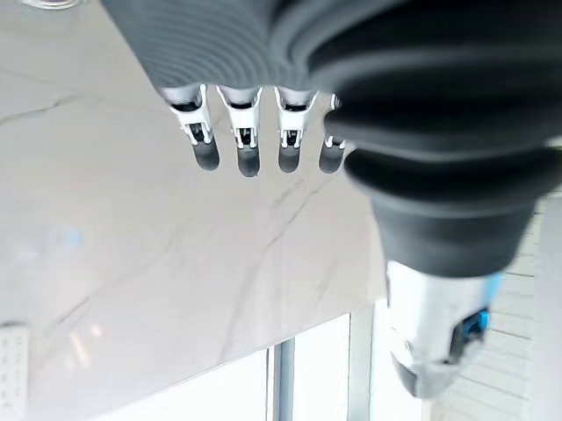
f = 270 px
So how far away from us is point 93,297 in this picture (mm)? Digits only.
675
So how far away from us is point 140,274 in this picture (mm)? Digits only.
737
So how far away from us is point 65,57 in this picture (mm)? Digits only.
614
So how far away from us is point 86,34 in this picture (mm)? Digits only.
638
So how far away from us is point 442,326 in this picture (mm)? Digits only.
69
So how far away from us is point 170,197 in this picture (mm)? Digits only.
777
